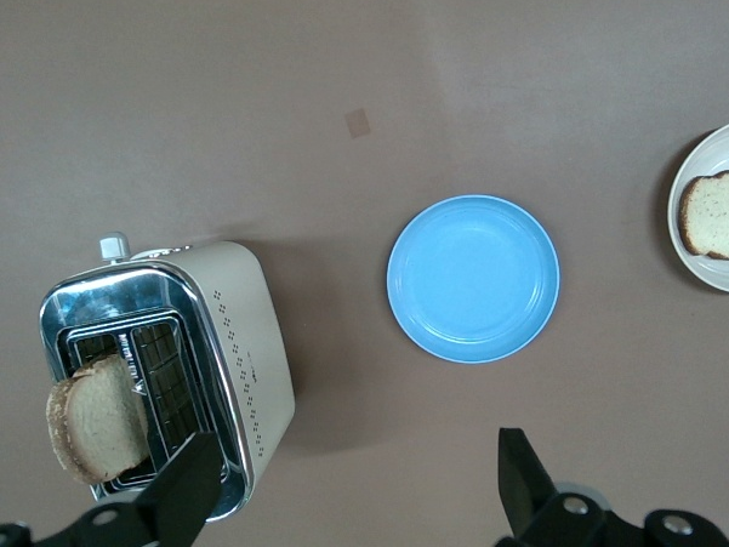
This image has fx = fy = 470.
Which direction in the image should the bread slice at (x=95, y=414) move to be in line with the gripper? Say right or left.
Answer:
right
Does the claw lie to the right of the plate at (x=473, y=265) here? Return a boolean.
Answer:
False
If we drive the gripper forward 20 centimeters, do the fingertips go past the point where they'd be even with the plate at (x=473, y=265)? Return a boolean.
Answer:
False
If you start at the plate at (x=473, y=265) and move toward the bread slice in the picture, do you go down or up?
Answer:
down
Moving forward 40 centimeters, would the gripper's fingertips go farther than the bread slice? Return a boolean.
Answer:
True
